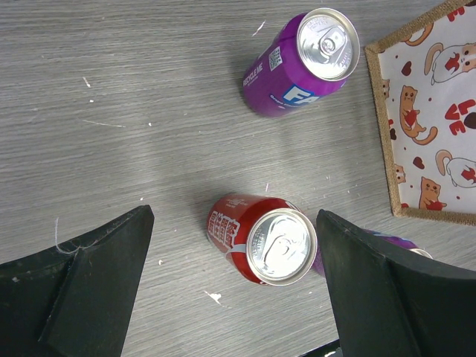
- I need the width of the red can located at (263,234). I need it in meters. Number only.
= 0.060
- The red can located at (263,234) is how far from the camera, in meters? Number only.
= 0.193
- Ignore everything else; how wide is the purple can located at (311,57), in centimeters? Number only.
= 6.2
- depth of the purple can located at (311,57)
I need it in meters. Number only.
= 0.209
